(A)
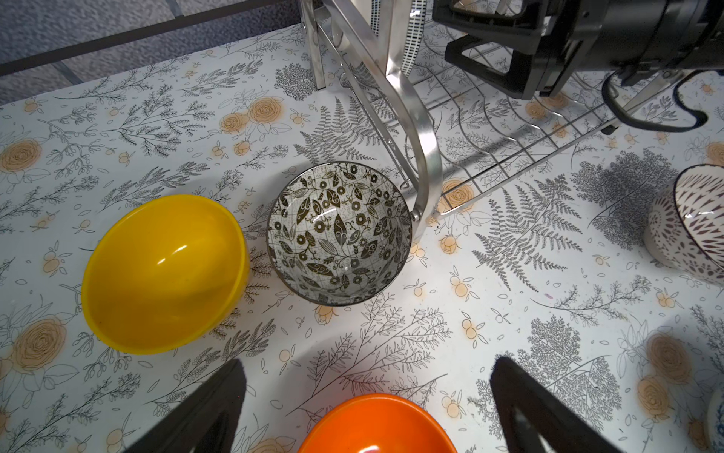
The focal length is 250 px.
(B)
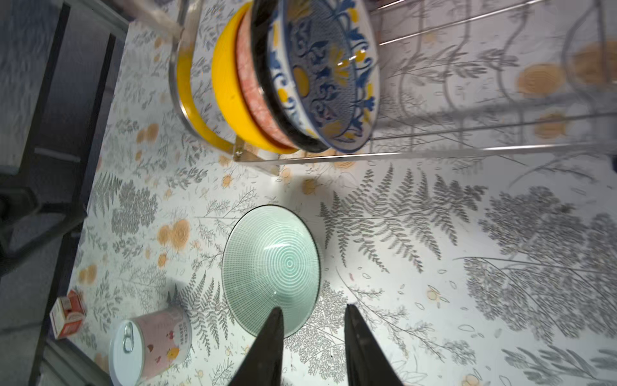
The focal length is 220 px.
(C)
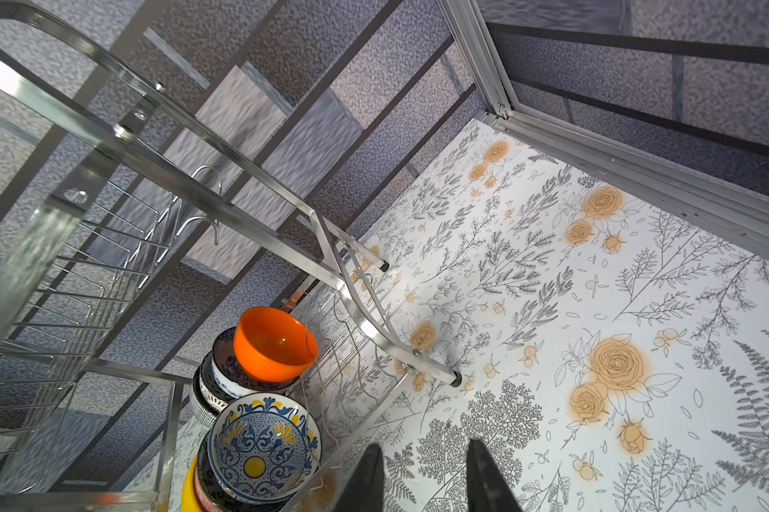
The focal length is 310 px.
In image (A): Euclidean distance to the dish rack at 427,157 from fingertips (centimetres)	11.0
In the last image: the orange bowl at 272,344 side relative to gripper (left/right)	left
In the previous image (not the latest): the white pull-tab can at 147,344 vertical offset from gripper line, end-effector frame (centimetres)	down by 17.9
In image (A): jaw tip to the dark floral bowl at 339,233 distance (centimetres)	16.9
